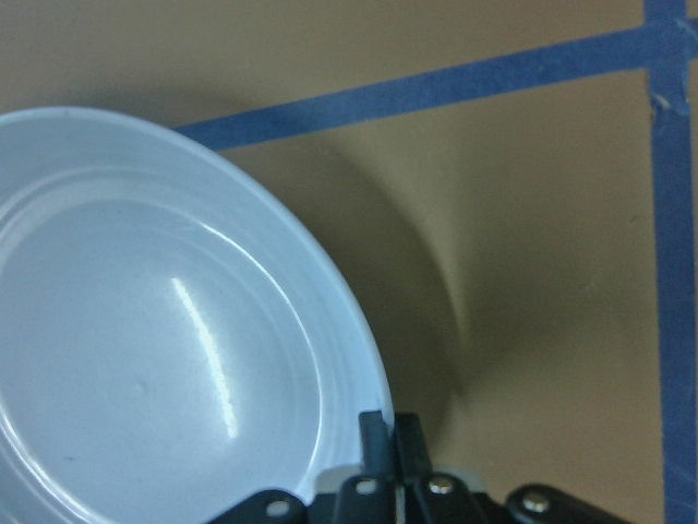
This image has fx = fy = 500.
How far back from the lens is pixel x=437, y=187? I need it in cm. Digits only.
15.0
How far back from the lens is pixel x=624, y=343? I need it in cm. Digits only.
15.0
How far back from the lens is pixel x=562, y=266? I need it in cm. Digits only.
14.8
How far back from the lens is pixel x=390, y=436? I need it in cm. Digits only.
14.3
How far back from the lens is pixel x=515, y=83? I need it in cm. Digits only.
13.8
How far back from the lens is pixel x=550, y=97? I need it in cm. Digits only.
13.7
How far from the camera would you say pixel x=22, y=197 is? I need it in cm. Digits only.
16.9
